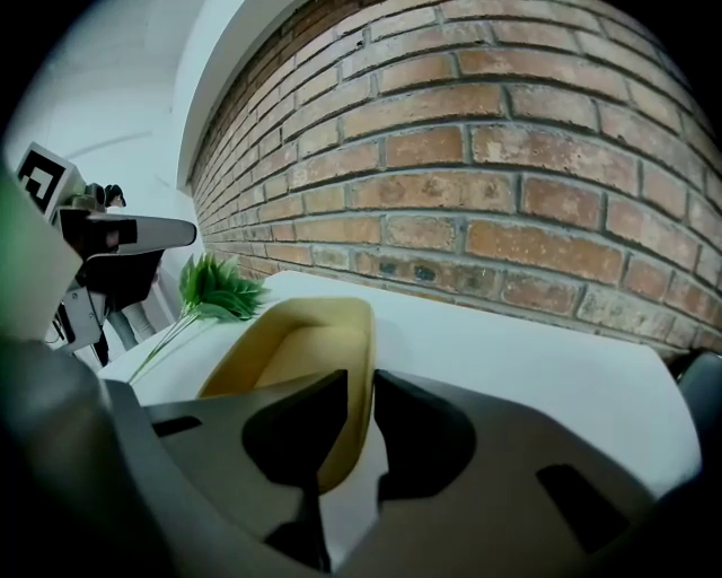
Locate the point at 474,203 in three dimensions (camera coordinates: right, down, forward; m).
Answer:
(0.137, -0.100, 0.170)

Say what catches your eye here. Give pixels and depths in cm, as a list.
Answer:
- container (299,362): 15.4 cm

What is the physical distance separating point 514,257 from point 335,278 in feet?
1.031

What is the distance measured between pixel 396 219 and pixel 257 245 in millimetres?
504

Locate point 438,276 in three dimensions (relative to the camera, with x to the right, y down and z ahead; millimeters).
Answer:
(114, -16, 234)

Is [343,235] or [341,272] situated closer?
[343,235]

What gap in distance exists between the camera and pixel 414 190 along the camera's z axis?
204 millimetres

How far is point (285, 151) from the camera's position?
0.298 m

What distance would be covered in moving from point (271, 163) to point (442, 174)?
1.295ft

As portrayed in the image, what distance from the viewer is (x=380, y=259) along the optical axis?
0.915ft

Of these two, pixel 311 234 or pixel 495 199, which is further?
pixel 311 234

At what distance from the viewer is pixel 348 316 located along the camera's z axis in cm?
17.4

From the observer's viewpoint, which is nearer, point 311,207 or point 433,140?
point 433,140

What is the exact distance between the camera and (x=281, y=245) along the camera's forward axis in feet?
1.436

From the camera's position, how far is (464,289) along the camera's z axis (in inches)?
8.63

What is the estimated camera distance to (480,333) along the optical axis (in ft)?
0.566

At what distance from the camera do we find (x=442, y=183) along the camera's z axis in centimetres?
18.1

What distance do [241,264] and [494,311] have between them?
0.910 m
